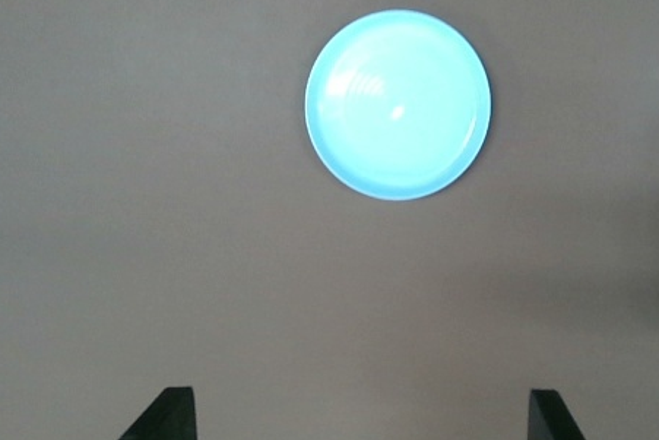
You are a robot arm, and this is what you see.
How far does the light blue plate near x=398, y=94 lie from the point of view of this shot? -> approximately 57 cm
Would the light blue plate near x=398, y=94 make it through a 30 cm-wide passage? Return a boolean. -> true
